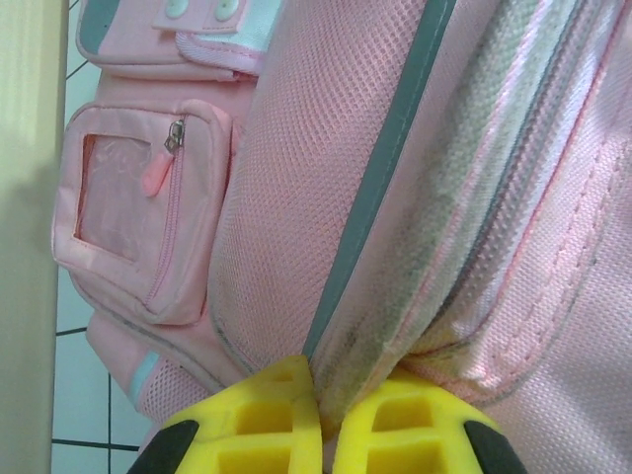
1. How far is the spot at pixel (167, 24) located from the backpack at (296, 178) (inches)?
About 5.6 inches.
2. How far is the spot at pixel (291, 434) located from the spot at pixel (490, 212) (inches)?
About 2.0 inches.
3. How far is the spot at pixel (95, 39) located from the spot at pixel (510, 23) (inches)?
About 10.3 inches.
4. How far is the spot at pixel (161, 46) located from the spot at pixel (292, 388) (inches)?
About 8.0 inches.
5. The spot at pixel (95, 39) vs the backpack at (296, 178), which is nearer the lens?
Looks like the backpack at (296, 178).
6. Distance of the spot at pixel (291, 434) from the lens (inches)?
Somewhere near 2.4 inches.
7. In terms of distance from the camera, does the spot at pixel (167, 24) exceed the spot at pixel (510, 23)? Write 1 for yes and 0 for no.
1
